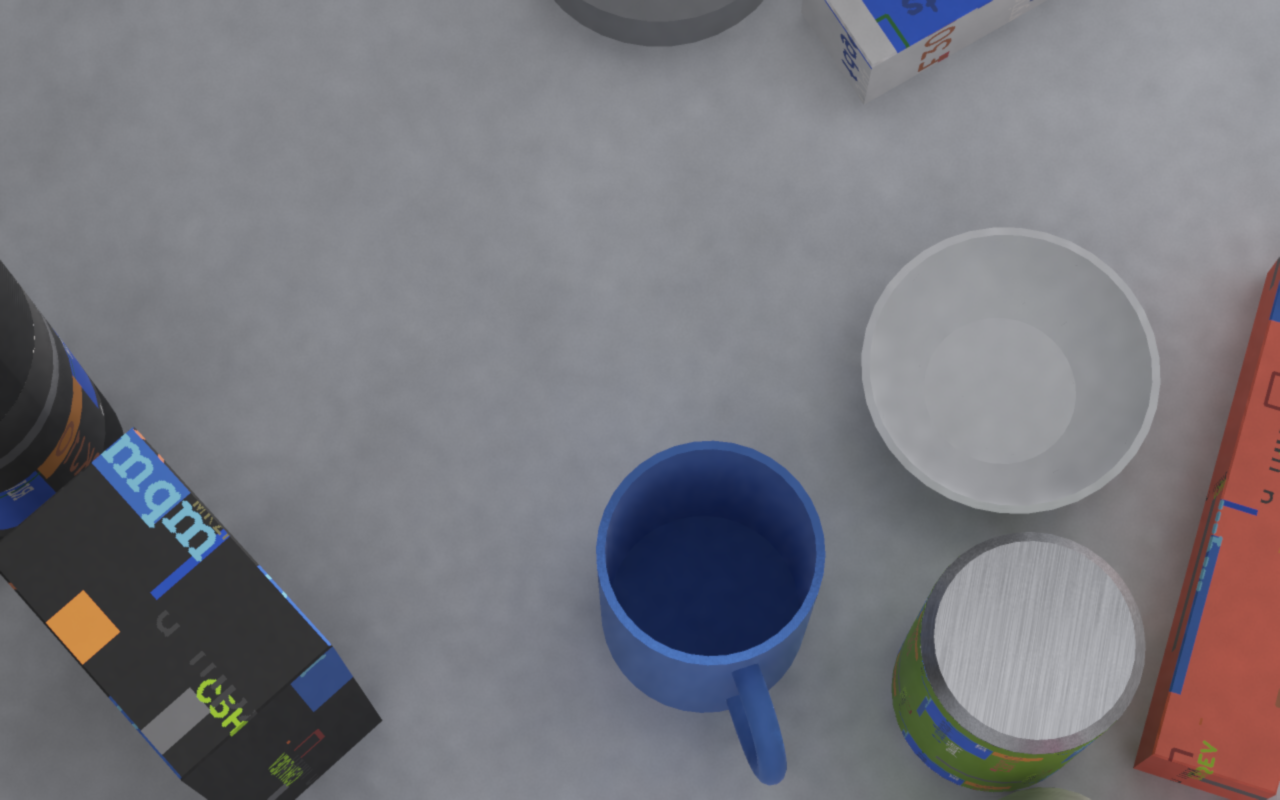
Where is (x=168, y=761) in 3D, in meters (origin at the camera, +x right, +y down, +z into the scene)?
(-0.144, 0.110, 0.767)

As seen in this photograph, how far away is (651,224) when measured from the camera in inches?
38.56

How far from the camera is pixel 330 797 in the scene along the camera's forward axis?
36.18 inches

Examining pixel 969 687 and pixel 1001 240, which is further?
pixel 1001 240

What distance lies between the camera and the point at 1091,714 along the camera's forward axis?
81.6 centimetres

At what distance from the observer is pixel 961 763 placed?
2.865 ft

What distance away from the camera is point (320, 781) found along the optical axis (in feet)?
3.020

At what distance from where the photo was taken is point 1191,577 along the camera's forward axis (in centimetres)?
92.3

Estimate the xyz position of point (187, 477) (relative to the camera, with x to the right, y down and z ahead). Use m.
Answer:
(-0.171, 0.029, 0.952)

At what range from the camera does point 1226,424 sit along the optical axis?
3.134ft

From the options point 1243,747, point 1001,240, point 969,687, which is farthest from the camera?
point 1001,240

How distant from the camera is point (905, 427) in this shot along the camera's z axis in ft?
3.092

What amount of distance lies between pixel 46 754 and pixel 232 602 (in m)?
0.182

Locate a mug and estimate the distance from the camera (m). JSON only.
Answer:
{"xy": [711, 585], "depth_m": 0.936}

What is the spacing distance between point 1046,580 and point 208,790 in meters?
0.281

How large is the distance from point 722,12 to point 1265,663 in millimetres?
323

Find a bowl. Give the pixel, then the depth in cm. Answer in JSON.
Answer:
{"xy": [1010, 370], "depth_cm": 95.9}

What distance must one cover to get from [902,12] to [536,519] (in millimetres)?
239

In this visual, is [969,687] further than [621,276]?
No
